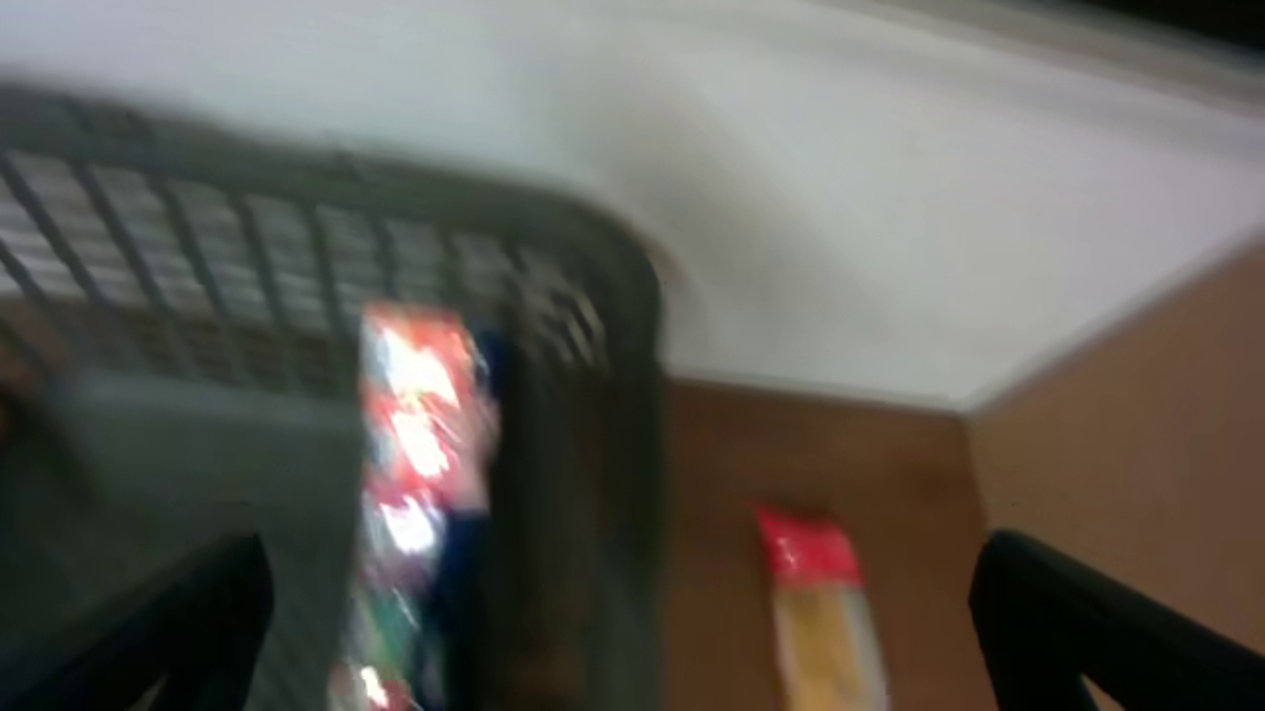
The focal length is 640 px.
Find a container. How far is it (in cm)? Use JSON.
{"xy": [198, 218], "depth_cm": 31.6}
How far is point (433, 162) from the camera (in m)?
0.393
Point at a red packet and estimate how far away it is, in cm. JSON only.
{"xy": [418, 486], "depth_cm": 36.7}
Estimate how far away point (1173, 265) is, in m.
0.484
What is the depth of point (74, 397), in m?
0.448
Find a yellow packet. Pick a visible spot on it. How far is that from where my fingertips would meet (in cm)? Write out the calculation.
Where the fingertips would meet: pixel (625, 587), depth ≈ 9.5 cm
Yellow packet: pixel (823, 621), depth ≈ 51.0 cm
Ahead = object depth − fingertip depth = 51.0 − 9.5 = 41.5 cm
Right of the fingertips ≈ 15.7 cm
Down from the fingertips ≈ 18.0 cm
Distance = √(ahead² + right² + down²) = √(41.5² + 15.7² + 18.0²) = 47.9 cm
